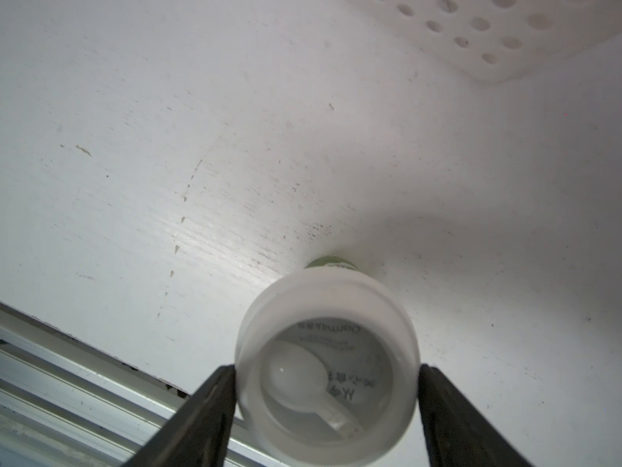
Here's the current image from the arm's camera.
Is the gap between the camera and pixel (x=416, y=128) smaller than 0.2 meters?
yep
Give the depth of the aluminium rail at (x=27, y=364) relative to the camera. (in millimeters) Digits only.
197
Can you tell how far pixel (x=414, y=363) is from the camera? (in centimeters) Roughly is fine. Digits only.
9
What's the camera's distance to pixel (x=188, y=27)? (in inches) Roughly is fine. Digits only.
6
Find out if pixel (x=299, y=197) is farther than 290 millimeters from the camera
nope
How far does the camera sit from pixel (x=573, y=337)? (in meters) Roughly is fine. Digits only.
0.16
